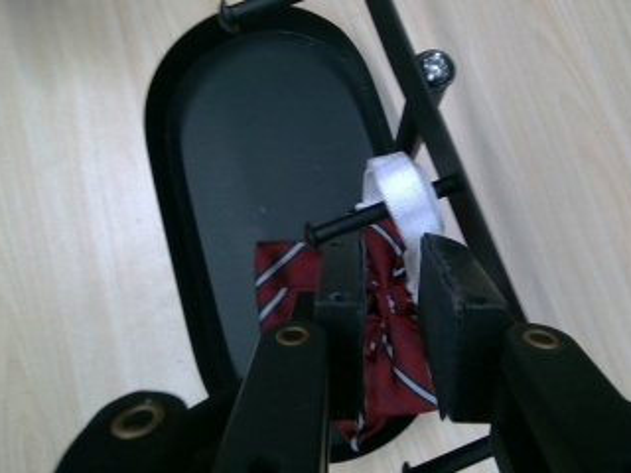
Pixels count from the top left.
**Question:** What's the z-distance of the surface at column 559, row 67 from the camera?
**Answer:** 30.1 cm.

**Question:** distance between the surface at column 176, row 135 and the surface at column 237, row 66?
**Answer:** 6.6 cm.

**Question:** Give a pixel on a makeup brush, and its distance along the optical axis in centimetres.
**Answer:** Makeup brush not found.

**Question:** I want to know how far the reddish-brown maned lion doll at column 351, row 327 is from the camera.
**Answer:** No reddish-brown maned lion doll visible.

